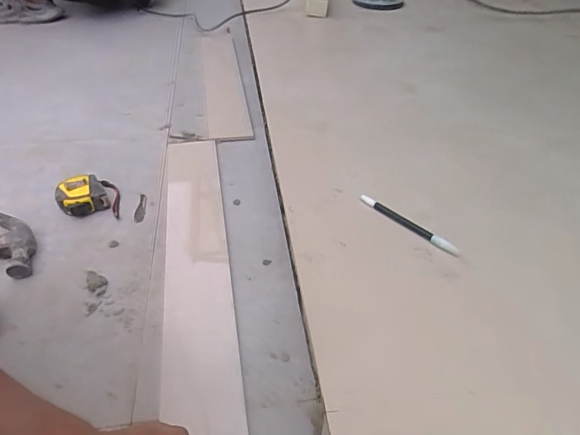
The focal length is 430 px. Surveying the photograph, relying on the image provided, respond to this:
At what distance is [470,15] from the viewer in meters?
1.106

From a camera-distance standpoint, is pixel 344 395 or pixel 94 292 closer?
pixel 344 395

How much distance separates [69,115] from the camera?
960 mm

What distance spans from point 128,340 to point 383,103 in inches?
22.31

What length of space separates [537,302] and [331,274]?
22.2 centimetres

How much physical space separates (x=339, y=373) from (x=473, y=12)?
106.9cm

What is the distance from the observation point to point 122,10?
146.3 cm

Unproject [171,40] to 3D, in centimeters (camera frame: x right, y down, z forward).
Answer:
(-35.2, -52.6, 129.2)

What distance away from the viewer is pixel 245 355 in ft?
1.702

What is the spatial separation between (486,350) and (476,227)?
0.182 m

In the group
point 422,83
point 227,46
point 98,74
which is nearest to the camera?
point 422,83

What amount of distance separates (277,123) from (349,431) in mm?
526

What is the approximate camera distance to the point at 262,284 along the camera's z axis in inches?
23.71

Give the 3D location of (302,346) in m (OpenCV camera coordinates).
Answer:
(0.015, 0.155, 0.522)

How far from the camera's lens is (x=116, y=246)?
2.146ft

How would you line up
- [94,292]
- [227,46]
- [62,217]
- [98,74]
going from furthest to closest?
[227,46], [98,74], [62,217], [94,292]

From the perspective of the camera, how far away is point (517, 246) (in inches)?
20.90

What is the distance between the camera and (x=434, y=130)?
71.5 centimetres

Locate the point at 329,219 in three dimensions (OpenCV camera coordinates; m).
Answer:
(0.050, 0.003, 0.557)

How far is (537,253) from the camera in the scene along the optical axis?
1.717ft

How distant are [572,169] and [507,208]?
0.153 meters

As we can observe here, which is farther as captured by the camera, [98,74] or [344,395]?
[98,74]

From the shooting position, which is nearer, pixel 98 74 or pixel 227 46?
pixel 98 74
